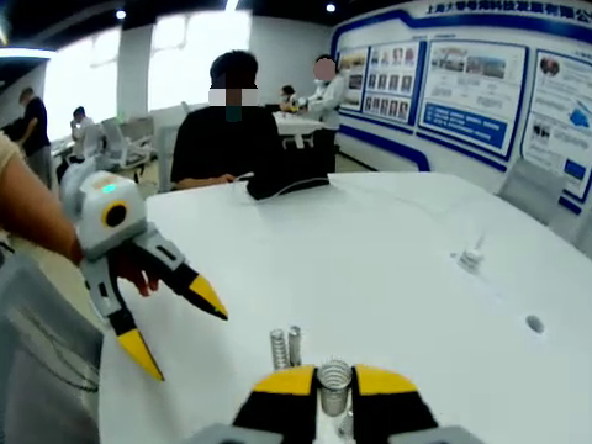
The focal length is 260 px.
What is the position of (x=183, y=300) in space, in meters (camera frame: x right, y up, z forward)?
(-0.158, -0.102, 0.322)

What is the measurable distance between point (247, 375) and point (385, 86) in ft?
11.631

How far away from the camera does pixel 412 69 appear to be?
242.7cm

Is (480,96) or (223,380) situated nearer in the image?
(223,380)

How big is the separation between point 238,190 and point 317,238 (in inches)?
11.93

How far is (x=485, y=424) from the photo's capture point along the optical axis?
0.485 ft

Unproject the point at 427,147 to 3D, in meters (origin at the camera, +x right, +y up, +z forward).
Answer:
(1.391, 0.846, 2.483)

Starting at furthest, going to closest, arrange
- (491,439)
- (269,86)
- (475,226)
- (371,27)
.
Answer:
(269,86), (371,27), (475,226), (491,439)

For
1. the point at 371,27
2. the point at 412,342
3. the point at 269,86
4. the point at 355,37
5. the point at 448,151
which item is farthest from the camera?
the point at 269,86

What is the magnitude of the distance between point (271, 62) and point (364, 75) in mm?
1671

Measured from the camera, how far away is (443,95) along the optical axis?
6.931 ft

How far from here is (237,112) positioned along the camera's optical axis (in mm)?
983

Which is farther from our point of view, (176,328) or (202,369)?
(176,328)

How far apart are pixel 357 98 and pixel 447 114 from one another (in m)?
1.786

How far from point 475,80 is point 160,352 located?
106.64 inches

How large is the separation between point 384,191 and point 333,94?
2.170 metres

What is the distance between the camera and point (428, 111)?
2.355m

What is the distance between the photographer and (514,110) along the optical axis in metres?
1.401

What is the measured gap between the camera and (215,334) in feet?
0.905

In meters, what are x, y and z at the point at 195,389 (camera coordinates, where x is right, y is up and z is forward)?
(-0.110, -0.164, 0.210)

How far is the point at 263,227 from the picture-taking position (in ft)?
1.653

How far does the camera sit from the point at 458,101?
1.956 metres

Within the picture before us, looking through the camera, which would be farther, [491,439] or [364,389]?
[491,439]
